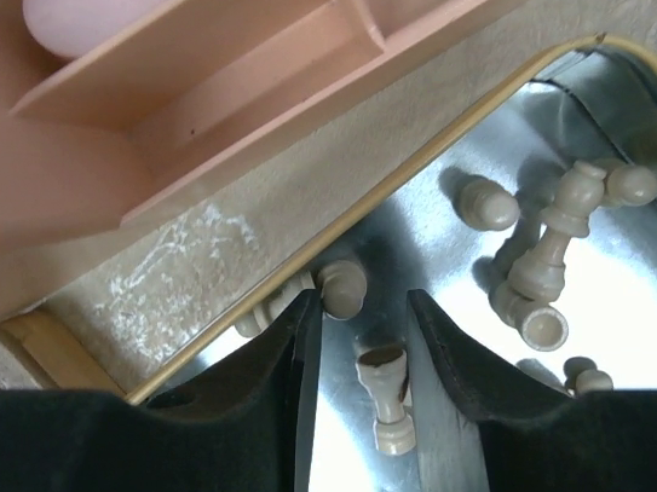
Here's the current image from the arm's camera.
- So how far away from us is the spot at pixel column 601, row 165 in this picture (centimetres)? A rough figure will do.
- Estimated at 15 centimetres.
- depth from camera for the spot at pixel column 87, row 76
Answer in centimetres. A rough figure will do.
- 12 centimetres or so.
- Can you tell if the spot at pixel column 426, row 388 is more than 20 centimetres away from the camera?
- no
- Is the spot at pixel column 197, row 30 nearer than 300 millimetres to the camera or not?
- yes
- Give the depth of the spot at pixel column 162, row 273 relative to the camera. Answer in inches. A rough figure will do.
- Close to 7 inches.
